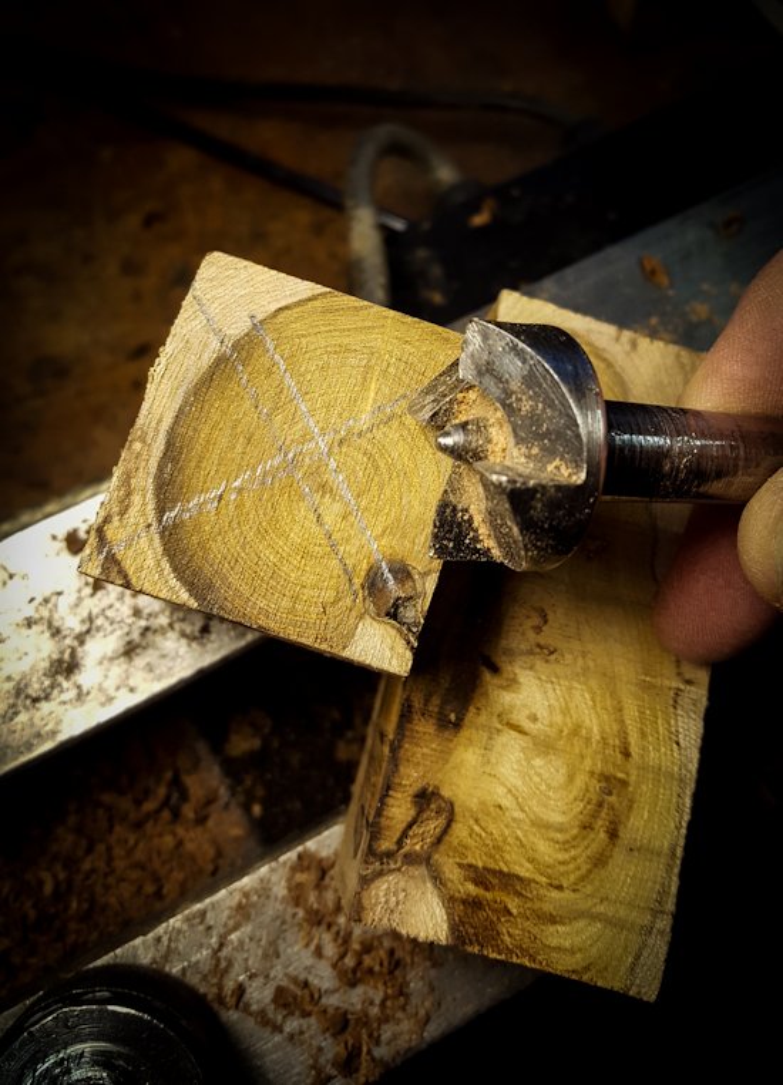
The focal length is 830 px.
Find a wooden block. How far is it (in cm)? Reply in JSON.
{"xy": [540, 743], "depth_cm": 12.4}
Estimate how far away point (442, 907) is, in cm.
12.2
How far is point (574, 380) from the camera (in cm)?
10.4
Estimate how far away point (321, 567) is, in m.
0.112
